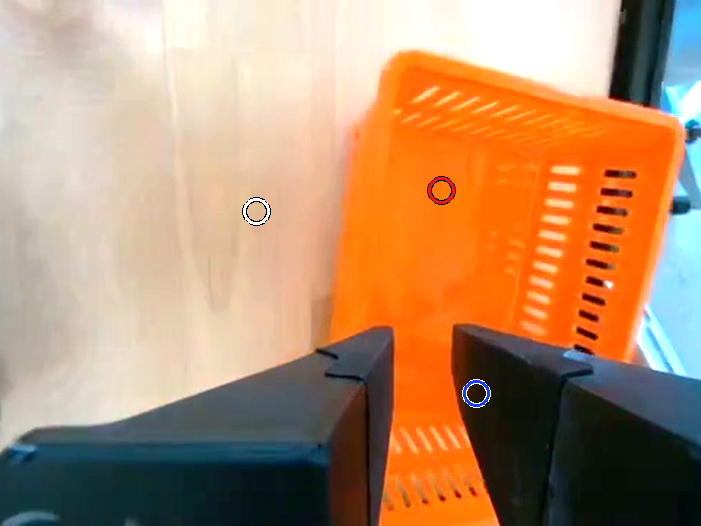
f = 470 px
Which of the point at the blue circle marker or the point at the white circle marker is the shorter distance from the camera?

point at the blue circle marker

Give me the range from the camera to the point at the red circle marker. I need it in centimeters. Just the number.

20.7

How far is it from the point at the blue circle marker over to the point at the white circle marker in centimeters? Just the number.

11.9

